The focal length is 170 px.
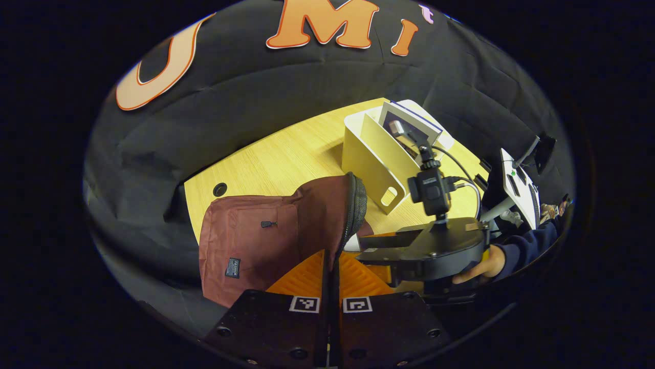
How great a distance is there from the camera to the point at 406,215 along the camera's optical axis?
0.42m

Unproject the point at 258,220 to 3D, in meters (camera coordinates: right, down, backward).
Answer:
(-0.141, 0.081, -0.322)

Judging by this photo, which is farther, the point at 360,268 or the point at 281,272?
the point at 281,272

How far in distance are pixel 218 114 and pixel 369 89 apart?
0.63 metres

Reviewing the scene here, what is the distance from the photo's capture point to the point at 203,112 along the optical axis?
28.4 cm

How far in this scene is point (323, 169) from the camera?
0.49 metres

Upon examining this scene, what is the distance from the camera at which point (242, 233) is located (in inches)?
11.83

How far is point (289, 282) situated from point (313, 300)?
2.9 centimetres

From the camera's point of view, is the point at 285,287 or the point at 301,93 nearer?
the point at 285,287

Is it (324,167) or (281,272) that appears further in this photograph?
(324,167)

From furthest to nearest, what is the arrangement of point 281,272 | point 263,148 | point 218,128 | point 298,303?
1. point 263,148
2. point 218,128
3. point 281,272
4. point 298,303

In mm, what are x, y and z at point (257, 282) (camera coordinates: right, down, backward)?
(-125, 200, -238)

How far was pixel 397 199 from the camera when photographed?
0.34 meters

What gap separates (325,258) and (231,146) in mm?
515

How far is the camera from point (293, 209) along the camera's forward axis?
13.30 inches

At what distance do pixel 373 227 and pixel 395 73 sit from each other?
2.343ft

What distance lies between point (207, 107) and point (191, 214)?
14.24 inches

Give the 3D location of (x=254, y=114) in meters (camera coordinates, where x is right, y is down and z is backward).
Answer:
(-0.212, -0.245, -0.413)

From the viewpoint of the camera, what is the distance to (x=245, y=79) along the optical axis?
11.20 inches

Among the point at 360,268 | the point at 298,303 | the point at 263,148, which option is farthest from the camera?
the point at 263,148

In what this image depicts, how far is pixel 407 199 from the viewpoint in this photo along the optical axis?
1.472 feet

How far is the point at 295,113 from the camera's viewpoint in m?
0.53

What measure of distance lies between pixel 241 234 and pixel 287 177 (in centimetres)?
23.2
